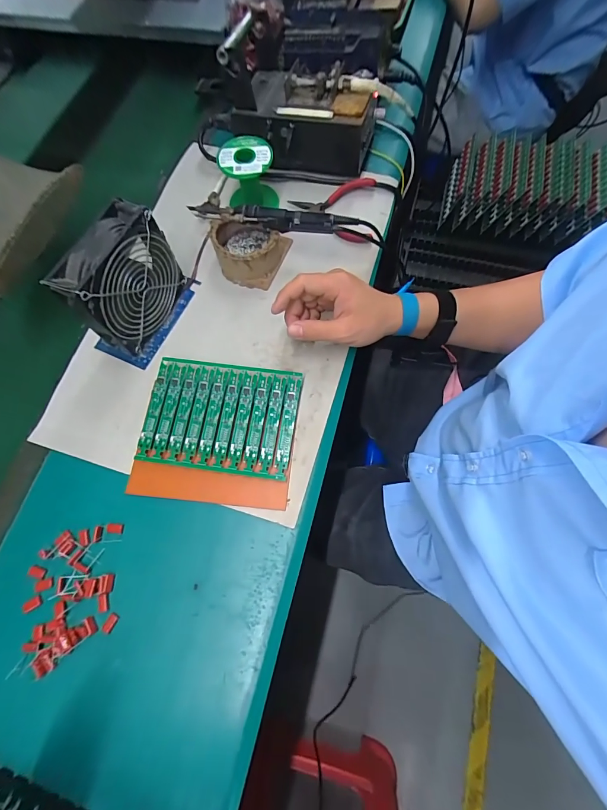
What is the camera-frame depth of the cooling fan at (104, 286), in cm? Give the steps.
Opposite edges: (151, 211), (70, 302)
Real span parallel to the image plane ≈ 13.5 cm
Span in pixels = √((151 − 70)² + (302 − 211)²) = 122 px
Focal length ≈ 360 px
Distance = focal length × real span ÷ span in pixels = 360 × 13.5 ÷ 122 = 39.8 cm
